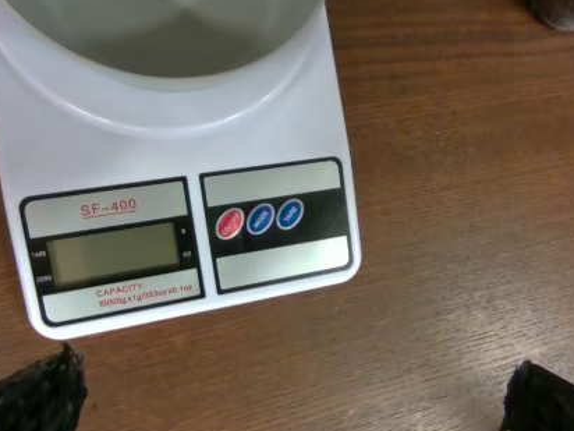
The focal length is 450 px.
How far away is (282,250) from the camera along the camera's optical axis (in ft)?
0.712

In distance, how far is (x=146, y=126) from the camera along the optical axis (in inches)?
7.40

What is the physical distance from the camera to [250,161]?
0.693 feet

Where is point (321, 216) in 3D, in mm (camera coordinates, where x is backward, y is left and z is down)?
(-221, -17, 1)

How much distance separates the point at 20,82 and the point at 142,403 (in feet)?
0.496

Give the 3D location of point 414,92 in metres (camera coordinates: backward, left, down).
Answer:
(-0.258, -0.073, -0.070)

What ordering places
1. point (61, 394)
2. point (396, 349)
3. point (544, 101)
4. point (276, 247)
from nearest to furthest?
point (61, 394) < point (276, 247) < point (396, 349) < point (544, 101)

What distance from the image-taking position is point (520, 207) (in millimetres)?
269

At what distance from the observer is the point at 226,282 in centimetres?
21.1

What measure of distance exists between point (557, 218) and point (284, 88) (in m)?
0.190

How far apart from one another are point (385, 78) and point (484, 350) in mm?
166

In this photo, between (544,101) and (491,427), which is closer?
(491,427)

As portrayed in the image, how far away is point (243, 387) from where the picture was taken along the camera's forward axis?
225mm

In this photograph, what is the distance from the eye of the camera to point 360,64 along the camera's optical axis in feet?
0.824

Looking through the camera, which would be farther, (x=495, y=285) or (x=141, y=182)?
(x=495, y=285)

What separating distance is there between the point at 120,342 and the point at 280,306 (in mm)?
78

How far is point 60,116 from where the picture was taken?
0.630 feet

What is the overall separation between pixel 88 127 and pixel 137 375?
115 mm

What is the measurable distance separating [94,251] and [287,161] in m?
0.095

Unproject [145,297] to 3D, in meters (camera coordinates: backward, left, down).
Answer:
(-0.203, 0.063, 0.037)

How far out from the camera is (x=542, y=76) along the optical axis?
10.98 inches

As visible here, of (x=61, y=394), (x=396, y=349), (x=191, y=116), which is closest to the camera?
(x=61, y=394)

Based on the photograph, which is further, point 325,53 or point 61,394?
point 325,53
